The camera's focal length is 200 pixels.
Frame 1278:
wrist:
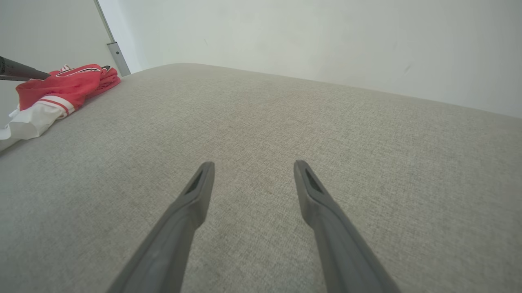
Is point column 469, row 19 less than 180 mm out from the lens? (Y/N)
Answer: N
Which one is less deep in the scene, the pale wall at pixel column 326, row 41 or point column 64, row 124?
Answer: Point column 64, row 124
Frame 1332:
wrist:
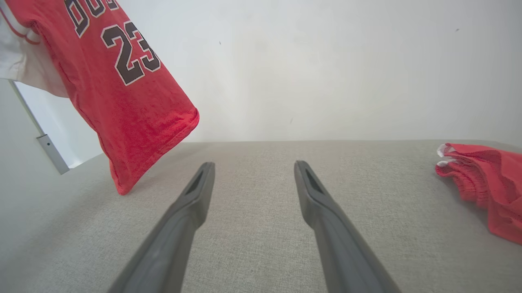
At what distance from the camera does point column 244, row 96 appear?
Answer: 627 mm
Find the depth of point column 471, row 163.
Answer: 231 mm
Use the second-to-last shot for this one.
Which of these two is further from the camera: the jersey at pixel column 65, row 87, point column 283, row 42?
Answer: Point column 283, row 42
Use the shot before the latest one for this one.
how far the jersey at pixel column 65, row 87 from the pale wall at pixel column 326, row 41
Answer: 499 mm
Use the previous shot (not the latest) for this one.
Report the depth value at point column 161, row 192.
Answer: 150 mm
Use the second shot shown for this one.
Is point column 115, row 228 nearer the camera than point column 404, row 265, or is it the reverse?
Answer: Point column 404, row 265
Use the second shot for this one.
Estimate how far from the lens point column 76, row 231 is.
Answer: 300 mm
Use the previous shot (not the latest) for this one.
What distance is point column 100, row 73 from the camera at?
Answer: 353 mm
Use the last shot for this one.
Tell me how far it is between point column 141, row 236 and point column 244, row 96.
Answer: 483 mm
